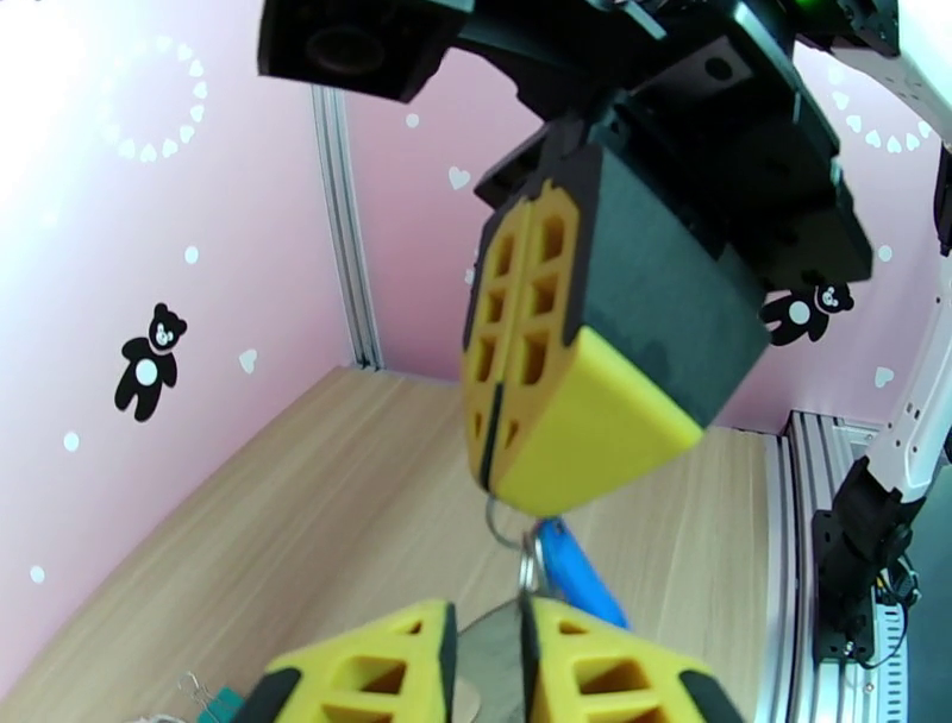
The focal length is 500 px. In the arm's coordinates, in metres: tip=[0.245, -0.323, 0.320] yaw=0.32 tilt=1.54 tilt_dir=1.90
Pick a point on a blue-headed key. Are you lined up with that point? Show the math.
Blue-headed key: pixel (583, 577)
Spot straight below the gripper: below the picture
Error right in the picture ≈ 0.017 m
Error up in the picture ≈ 0.010 m
Picture right, in the arm's axes = (cos(yaw), sin(yaw)) = (cos(0.32), sin(0.32)) = (0.949, 0.315)
Picture up, in the arm's axes = (-sin(yaw), cos(yaw)) = (-0.315, 0.949)
Move = error right * picture right + error up * picture up = 0.017 * (0.949, 0.315) + 0.010 * (-0.315, 0.949) = (0.013, 0.015) m
Goal = tip + move = (0.245, -0.323) + (0.013, 0.015) = (0.258, -0.308) m
Distance to move = sqrt(0.013^2 + 0.015^2) = 0.01985 m
Lined up (within 0.02 m)? 0.01985 < 0.02, so yes
